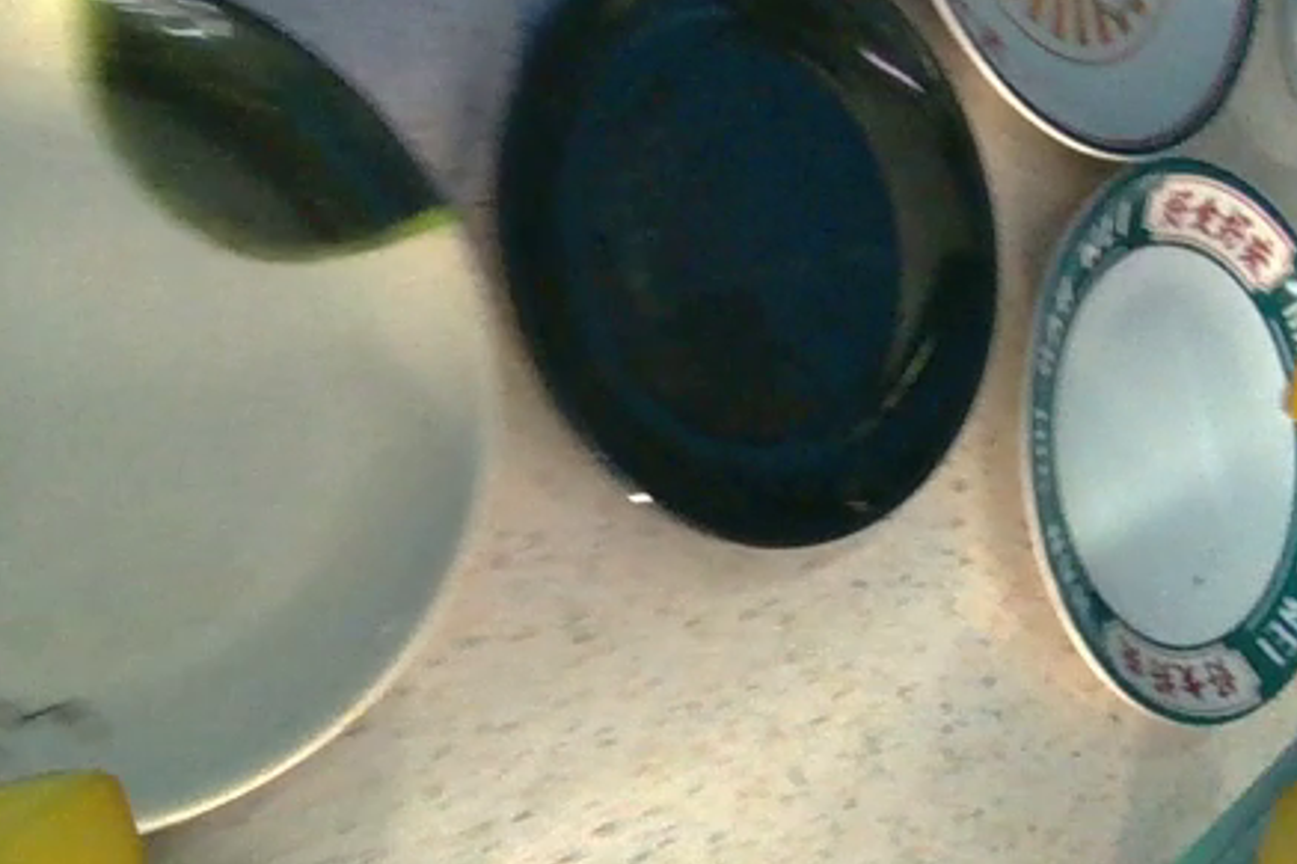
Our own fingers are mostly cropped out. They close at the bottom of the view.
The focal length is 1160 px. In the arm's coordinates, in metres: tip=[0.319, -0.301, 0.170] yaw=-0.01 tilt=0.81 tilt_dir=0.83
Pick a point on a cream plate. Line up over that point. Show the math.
Cream plate: pixel (54, 387)
Going straight down, the gripper lands at: (236, 664)
Error right in the picture ≈ -0.033 m
Error up in the picture ≈ 0.051 m
Picture right, in the arm's axes = (cos(yaw), sin(yaw)) = (cos(-0.01), sin(-0.01)) = (1.000, -0.010)
Picture up, in the arm's axes = (-sin(yaw), cos(yaw)) = (0.010, 1.000)
Move = error right × picture right + error up × picture up = -0.033 × (1.000, -0.010) + 0.051 × (0.010, 1.000) = (-0.032, 0.051) m
New position = tip + move = (0.319, -0.301) + (-0.032, 0.051) = (0.287, -0.250) m
Distance to move = √((-0.032)² + 0.051²) = 0.060 m
Lined up before moving (within 0.02 m)? 0.060 ≥ 0.02, so no
